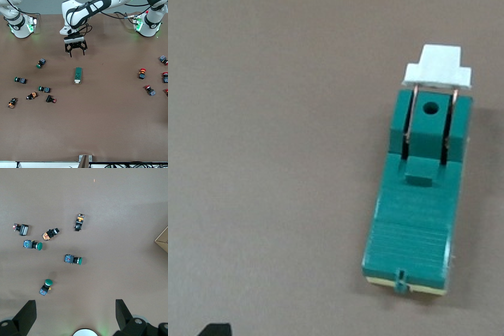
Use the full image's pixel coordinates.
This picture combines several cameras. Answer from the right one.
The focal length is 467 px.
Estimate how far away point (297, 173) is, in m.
0.301
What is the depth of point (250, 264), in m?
0.274
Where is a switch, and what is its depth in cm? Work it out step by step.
Position in the image: (417, 194)
Edges: (402, 292), (436, 45)
Size in the image = √((436 - 402)² + (292 - 45)²) = 249 px
Actual size ≈ 14.3 cm
Depth = focal length × actual size / size in the image = 467 × 14.3 / 249 = 26.8 cm
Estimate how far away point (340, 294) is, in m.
0.262
